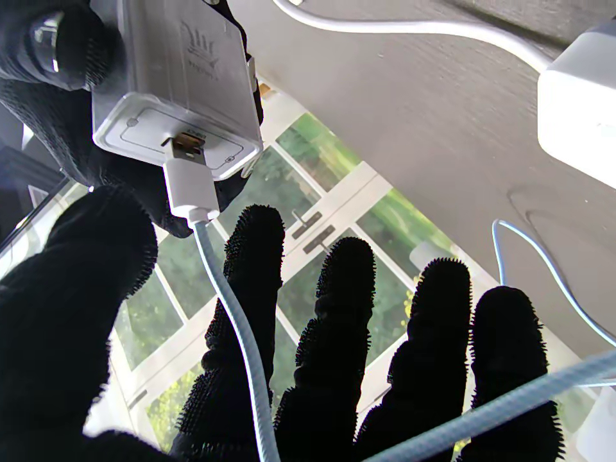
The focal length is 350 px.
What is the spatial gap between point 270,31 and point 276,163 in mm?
263

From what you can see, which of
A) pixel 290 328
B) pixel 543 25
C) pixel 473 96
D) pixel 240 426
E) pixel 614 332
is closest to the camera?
pixel 240 426

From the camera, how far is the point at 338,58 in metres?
0.38

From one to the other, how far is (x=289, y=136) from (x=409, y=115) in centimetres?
46.2

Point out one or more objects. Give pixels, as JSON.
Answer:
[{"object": "braided cable", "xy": [246, 346]}, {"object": "wall charger brick", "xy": [176, 83]}, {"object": "USB plug", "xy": [190, 182]}]

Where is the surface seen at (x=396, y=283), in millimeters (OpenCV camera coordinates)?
(143, 86, 569)

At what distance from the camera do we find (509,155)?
0.792 ft

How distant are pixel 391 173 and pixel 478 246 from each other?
0.557 ft

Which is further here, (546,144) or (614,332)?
(614,332)

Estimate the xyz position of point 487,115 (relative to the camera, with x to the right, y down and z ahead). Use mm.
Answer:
(116, -74, 230)

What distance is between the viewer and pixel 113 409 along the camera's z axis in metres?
0.68

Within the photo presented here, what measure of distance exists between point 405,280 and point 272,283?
490mm

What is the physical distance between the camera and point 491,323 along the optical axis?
0.350ft

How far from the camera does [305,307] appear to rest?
0.61 meters

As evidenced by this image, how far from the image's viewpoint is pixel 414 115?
0.32 meters

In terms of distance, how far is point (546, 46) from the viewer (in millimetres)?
158

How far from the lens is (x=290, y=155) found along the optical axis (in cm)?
74.4

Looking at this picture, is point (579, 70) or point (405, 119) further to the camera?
point (405, 119)
